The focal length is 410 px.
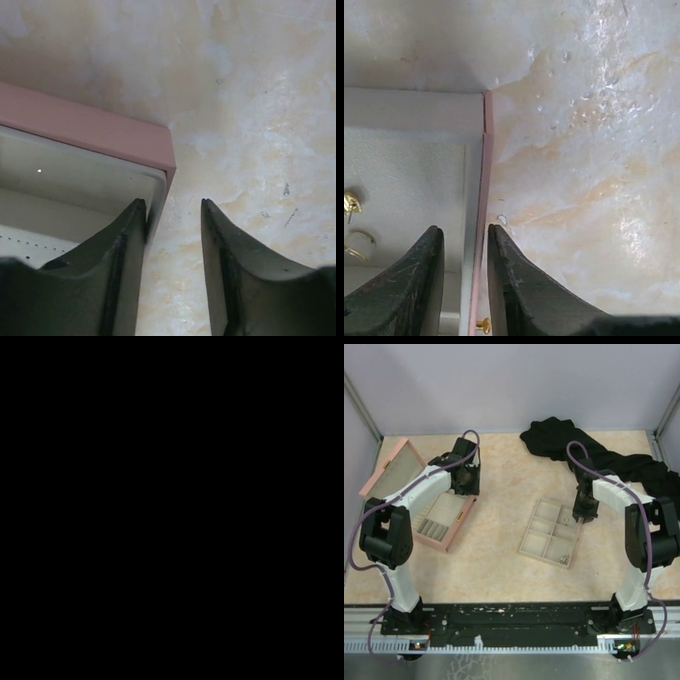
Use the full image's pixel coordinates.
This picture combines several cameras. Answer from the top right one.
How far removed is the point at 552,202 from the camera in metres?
0.17

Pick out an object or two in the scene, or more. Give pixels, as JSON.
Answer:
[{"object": "tiny gold stud", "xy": [484, 326]}]

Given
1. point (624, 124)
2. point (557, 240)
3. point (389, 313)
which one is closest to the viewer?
point (389, 313)

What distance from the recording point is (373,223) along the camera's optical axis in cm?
16.8

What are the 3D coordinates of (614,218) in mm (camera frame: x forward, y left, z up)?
(176, -43, -22)

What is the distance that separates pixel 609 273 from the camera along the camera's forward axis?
0.639 ft

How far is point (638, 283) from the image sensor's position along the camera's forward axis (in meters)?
0.20

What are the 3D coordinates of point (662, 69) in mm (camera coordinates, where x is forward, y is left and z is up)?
(139, -49, 32)

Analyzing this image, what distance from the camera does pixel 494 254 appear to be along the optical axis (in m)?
0.13

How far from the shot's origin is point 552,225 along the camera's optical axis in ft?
0.58

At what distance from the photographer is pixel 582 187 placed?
165 millimetres

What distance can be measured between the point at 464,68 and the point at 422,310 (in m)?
0.08

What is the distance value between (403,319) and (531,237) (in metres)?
0.11

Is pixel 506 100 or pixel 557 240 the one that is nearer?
pixel 506 100

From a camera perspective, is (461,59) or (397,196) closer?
(461,59)

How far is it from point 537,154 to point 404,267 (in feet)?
0.24

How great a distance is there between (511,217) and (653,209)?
2.34 inches

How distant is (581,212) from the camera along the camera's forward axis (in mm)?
173
